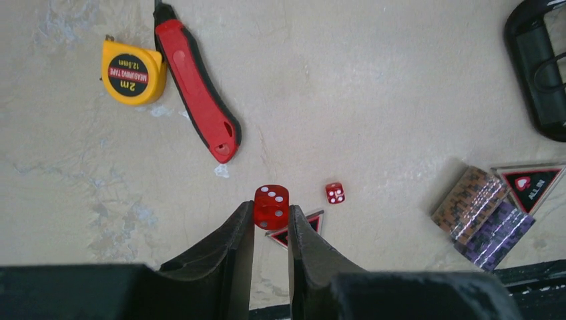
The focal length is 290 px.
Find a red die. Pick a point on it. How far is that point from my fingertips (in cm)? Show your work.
Where the fingertips would meet: at (272, 209), depth: about 14.8 cm
Red die: at (271, 195), depth: about 14.8 cm
Forward = object depth - fingertip depth = 14.8 - 14.8 = 0.0 cm
Right of the fingertips: about 0.0 cm
Down from the fingertips: about -0.7 cm
Total distance = sqrt(forward^2 + right^2 + down^2) = sqrt(0.0^2 + 0.0^2 + (-0.7)^2) = 0.7 cm
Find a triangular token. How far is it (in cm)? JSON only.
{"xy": [531, 179], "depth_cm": 28.9}
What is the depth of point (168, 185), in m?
0.321
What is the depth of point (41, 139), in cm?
31.7
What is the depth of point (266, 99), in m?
0.293
